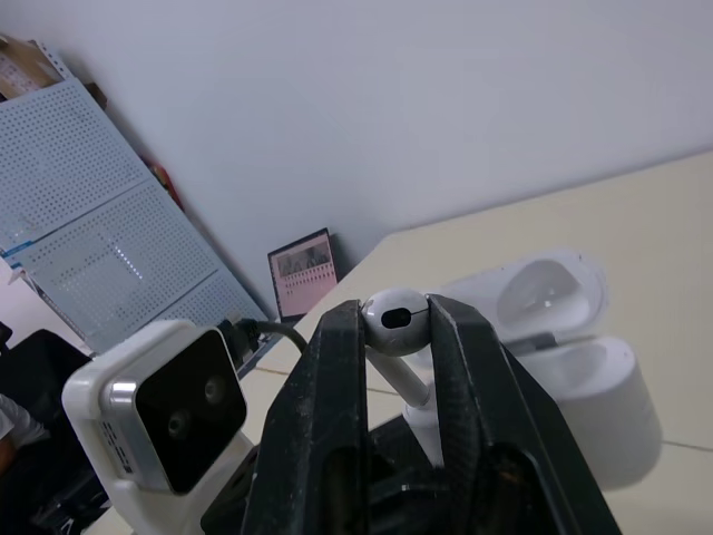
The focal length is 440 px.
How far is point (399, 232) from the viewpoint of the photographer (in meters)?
0.92

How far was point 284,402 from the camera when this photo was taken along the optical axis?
0.07m

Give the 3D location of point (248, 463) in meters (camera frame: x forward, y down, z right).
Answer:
(0.164, 0.075, -0.042)

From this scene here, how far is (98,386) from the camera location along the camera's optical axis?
0.408 ft

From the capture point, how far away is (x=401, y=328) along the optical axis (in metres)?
0.10

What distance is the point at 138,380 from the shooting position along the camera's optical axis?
0.410ft

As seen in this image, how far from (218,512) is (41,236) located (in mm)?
1390

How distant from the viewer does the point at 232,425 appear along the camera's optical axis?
0.516 ft

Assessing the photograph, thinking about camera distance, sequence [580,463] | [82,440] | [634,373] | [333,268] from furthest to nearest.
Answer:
[333,268] → [82,440] → [634,373] → [580,463]

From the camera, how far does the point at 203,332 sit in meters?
0.15

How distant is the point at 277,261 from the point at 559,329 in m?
1.12

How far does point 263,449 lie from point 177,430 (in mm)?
88

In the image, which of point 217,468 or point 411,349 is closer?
point 411,349

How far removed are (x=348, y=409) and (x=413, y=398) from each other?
0.171ft

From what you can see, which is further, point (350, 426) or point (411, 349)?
point (411, 349)

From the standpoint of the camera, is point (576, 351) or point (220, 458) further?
point (220, 458)

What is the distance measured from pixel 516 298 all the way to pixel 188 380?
0.10 meters

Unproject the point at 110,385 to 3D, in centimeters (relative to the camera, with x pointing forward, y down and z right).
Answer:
(12.4, 3.4, -7.2)

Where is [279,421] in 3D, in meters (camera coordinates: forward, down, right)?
(0.065, 0.023, -0.012)

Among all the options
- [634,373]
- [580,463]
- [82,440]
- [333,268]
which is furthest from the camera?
[333,268]

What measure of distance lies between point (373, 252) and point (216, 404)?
0.77m

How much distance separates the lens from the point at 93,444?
12.8 cm

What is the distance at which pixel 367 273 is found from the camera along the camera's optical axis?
831 mm
